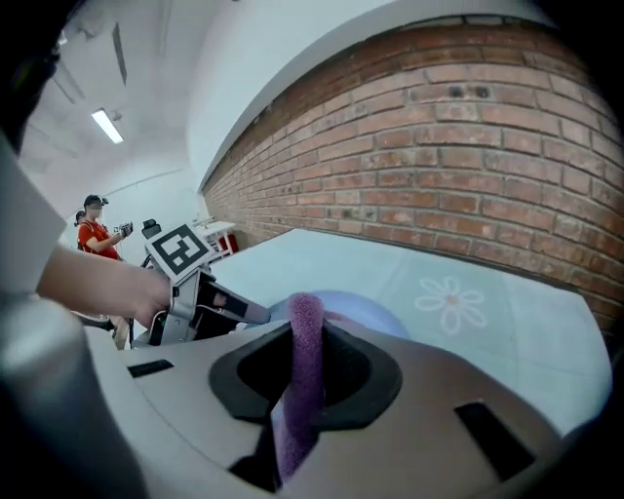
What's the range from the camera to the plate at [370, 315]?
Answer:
Roughly 0.214 m.
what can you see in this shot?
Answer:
there's a gripper holding something fuzzy, a table with a flower print, a black and white square marker, a wall and someone in the background.
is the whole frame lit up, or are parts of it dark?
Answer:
the middle is bright and clear enough, but the corners are dark.
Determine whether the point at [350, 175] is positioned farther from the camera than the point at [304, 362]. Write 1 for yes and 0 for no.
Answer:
1
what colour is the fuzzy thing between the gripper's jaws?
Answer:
purple
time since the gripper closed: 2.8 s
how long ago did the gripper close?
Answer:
the gripper closed 2.8 seconds ago.
